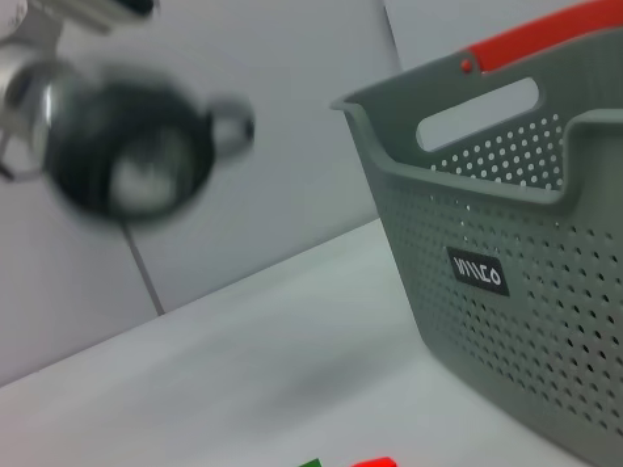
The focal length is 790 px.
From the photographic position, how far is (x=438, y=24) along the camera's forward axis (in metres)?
0.85

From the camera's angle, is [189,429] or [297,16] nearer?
[189,429]

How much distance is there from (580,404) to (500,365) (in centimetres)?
7.0

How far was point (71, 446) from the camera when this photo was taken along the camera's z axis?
2.194 ft

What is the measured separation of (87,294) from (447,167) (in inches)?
18.09

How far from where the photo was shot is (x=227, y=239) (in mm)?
927

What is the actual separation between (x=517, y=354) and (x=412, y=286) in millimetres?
132

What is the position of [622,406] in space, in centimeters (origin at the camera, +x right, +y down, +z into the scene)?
(14.3, 7.9, 36.3)

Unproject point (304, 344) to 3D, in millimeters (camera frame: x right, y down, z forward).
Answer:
(-6, 97, 698)

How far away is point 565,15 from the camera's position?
62.2 centimetres

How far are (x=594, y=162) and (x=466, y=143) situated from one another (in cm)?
32.1

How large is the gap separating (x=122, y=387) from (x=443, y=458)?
0.37m

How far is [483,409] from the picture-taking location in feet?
1.66

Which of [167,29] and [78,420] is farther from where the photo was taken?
[167,29]

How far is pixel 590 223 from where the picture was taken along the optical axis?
0.33 m

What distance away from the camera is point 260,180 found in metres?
0.93

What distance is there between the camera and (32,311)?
871 mm

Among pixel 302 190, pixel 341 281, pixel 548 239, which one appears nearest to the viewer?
pixel 548 239

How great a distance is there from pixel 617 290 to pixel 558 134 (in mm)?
332

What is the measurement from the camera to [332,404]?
0.58 m

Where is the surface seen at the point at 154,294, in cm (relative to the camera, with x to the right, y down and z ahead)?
(-17.8, 6.9, 91.1)

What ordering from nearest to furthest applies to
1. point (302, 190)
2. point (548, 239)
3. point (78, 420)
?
point (548, 239) < point (78, 420) < point (302, 190)
